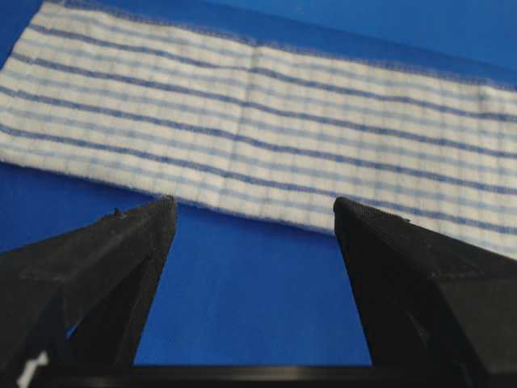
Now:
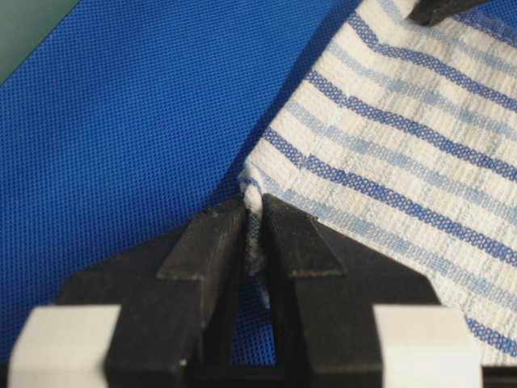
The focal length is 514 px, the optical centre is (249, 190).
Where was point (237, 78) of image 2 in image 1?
out of view
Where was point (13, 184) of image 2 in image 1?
out of view
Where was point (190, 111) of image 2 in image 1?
out of view
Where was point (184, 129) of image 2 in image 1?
out of view
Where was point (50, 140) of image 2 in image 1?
out of view
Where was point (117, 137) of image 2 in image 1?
out of view
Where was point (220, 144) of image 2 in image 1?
out of view
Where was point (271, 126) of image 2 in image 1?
out of view
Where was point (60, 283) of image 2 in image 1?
on the gripper
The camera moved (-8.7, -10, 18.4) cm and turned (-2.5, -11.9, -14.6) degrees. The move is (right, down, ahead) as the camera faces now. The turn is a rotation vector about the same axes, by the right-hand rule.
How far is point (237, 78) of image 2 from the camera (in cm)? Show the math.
Match in image 1: out of view, so can't triangulate
Estimated depth ≈ 18.6 cm
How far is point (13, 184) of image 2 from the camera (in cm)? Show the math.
Match in image 1: out of view, so can't triangulate
Estimated depth ≈ 17.2 cm
